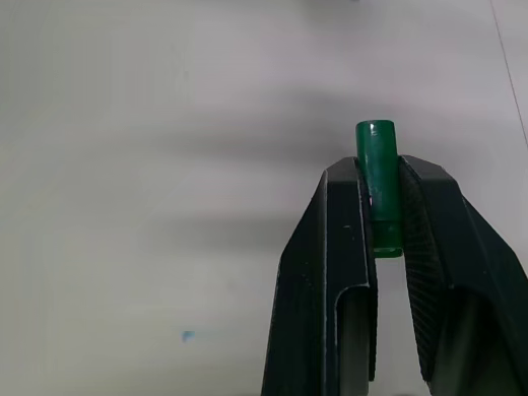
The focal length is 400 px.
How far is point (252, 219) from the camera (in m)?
0.167
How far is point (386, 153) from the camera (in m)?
0.097
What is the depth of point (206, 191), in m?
0.164
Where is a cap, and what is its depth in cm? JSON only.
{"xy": [377, 161], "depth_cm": 9.6}
